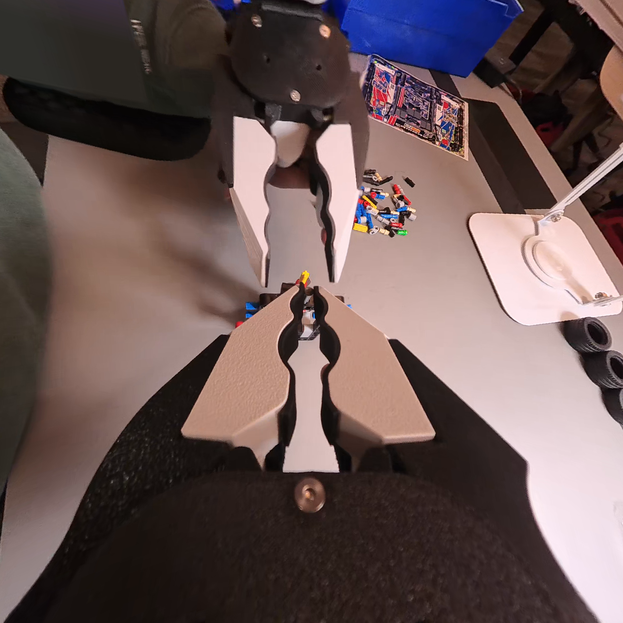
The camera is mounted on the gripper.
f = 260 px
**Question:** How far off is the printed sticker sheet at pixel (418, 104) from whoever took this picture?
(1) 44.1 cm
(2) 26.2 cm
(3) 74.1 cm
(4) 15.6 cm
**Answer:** 1

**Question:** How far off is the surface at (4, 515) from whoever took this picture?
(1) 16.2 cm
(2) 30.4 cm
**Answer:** 1

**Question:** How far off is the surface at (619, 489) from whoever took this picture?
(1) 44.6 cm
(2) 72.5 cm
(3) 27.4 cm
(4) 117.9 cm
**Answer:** 3

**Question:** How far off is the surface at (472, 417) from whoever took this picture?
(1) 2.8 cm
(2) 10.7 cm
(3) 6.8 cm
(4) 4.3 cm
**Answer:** 3

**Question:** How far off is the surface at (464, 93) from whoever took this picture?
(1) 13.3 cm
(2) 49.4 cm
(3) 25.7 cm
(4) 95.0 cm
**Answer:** 2

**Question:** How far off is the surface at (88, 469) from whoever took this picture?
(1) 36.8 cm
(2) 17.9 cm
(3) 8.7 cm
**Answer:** 2

